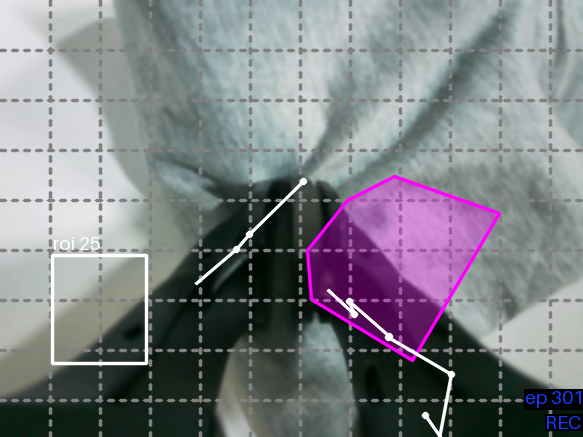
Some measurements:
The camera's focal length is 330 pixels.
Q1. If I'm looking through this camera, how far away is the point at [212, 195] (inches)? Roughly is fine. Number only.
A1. 4

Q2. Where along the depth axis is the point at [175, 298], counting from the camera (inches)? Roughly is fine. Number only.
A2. 3

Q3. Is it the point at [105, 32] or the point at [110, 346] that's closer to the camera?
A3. point at [110, 346]

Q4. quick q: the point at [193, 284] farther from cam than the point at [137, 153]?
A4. no

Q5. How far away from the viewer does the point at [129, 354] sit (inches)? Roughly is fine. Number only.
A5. 2

